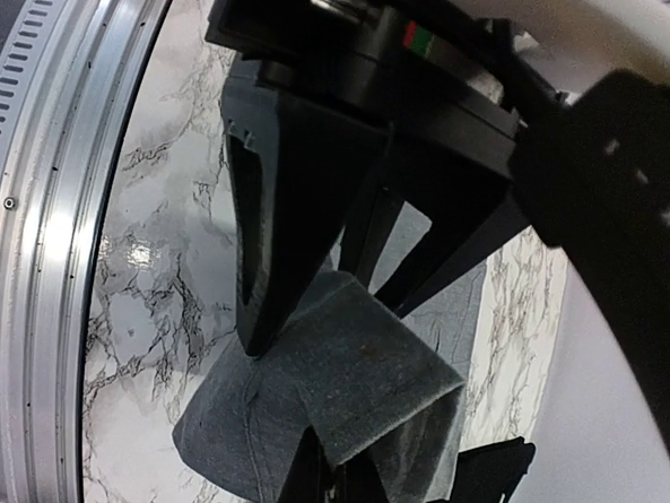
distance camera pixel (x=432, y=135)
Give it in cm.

About 7.2 cm

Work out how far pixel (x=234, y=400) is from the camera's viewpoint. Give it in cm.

About 11.9 cm

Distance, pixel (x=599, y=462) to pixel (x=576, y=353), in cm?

About 20.9 cm

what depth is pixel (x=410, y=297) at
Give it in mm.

About 113 mm

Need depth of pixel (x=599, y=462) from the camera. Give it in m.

About 0.505 m

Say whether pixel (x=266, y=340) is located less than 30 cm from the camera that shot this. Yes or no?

Yes

